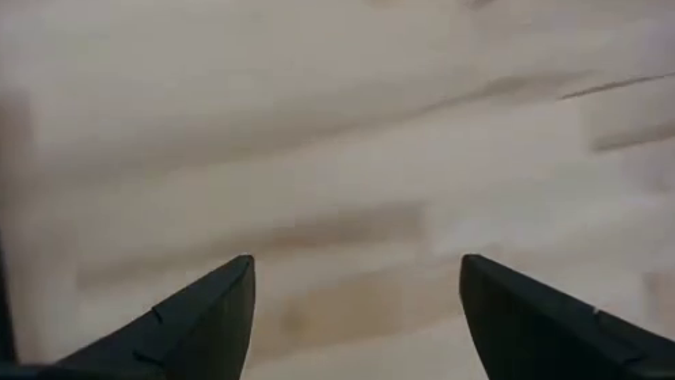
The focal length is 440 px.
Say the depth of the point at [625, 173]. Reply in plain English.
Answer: The camera is 31.8 cm from the point at [625, 173].
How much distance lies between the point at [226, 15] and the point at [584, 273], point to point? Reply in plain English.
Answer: 30.7 cm
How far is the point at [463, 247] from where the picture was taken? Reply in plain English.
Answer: Roughly 30.4 cm from the viewpoint.
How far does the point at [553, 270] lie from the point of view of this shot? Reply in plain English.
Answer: I'd say 30.8 cm.
